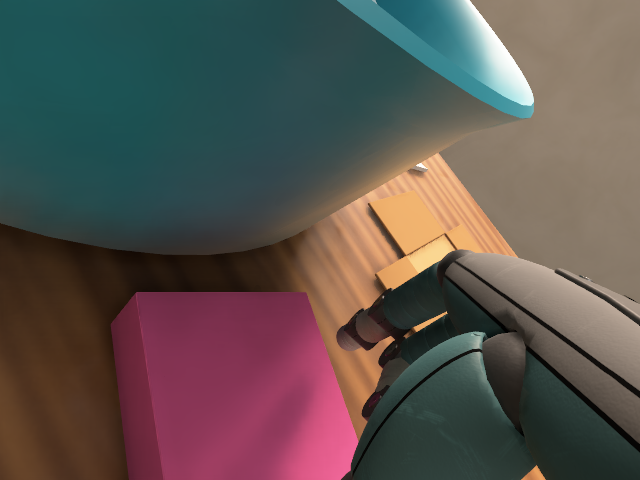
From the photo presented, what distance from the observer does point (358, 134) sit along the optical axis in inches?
5.01

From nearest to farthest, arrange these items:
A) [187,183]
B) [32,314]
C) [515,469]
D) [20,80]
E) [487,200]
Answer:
1. [515,469]
2. [20,80]
3. [187,183]
4. [32,314]
5. [487,200]

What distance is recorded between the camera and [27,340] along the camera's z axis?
149 millimetres

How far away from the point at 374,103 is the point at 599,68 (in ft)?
9.401

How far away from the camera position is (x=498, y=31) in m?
2.592

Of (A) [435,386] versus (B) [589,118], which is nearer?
(A) [435,386]

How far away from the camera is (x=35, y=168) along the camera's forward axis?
0.395 ft

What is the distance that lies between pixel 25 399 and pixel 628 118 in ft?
9.557

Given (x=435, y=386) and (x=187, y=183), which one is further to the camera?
(x=187, y=183)

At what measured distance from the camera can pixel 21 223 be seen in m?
0.146

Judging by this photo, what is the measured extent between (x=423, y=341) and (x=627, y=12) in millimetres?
2910

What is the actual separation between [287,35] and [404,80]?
0.101 feet

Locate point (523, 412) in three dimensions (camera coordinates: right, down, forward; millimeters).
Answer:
(31, 26, 65)

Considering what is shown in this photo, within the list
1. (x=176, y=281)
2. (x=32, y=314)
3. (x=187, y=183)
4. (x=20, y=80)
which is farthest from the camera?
(x=176, y=281)

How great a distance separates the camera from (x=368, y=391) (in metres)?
0.243

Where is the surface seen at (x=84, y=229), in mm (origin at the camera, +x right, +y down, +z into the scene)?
(-84, -4, 151)

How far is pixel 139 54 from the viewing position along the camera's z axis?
0.291 feet

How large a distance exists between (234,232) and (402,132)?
0.268ft

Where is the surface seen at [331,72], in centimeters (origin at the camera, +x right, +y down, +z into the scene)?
(0.3, -3.8, 9.7)

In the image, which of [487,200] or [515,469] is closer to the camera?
[515,469]

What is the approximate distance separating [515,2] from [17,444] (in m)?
3.067

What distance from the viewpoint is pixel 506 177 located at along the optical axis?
2733mm

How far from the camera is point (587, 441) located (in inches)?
2.11
